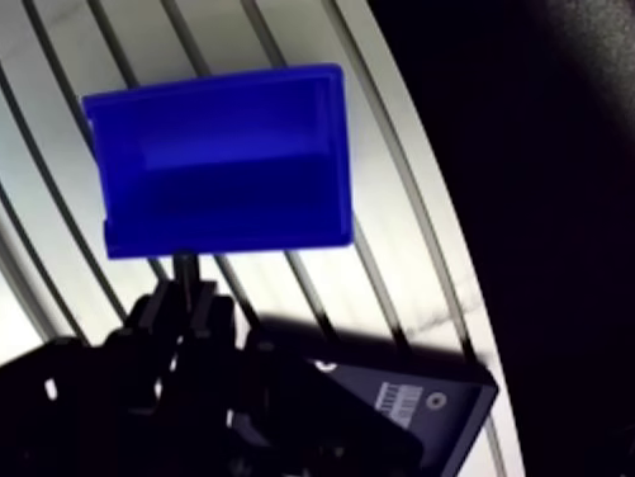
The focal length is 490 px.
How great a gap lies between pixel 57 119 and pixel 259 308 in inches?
8.51

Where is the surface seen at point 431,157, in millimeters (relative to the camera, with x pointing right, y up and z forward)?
(82, 58, 339)

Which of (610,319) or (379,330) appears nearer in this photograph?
(379,330)

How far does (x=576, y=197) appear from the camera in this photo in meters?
1.318

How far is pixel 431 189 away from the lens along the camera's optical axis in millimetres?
345

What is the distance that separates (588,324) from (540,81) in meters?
0.816

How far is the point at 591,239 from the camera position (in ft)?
4.462

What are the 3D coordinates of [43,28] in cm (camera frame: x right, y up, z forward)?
(-20.8, 16.6, 30.8)

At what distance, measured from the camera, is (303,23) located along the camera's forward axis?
1.014 ft

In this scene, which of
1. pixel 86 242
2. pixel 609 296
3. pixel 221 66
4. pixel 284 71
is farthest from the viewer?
pixel 609 296

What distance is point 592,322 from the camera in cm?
145.4

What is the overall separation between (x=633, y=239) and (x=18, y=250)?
164.9 cm

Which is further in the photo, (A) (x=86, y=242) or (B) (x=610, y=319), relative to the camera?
(B) (x=610, y=319)

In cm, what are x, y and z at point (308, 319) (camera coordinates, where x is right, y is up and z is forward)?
(-0.7, -6.2, 37.5)

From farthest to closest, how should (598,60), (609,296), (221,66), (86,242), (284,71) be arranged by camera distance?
(609,296) → (598,60) → (86,242) → (221,66) → (284,71)

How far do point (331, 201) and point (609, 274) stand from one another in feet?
4.787

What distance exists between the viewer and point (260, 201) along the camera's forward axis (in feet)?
1.069

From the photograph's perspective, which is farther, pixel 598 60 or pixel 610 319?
pixel 610 319

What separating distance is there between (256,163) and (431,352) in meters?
0.205

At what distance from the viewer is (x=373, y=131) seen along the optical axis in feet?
1.089

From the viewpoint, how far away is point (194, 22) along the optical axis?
307mm

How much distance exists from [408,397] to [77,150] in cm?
33.3

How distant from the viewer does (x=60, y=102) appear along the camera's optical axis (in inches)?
12.65
